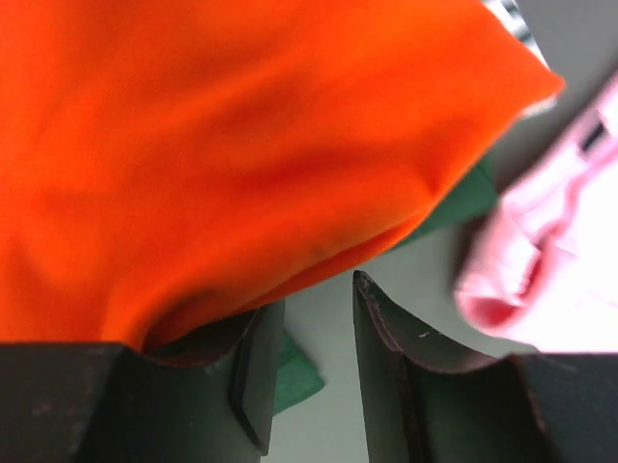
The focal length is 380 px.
Robot, how far are your fingertips from the orange cloth near (209, 156)? A rough figure will do. Reply in plain English. Answer: The orange cloth near (209, 156) lies roughly 3 inches from the fingertips.
Figure out the distance from the fingertips to the pink cloth near (537, 285). A rough figure will do. Reply in plain English. Answer: The Euclidean distance from the gripper fingertips to the pink cloth near (537, 285) is 4 inches.
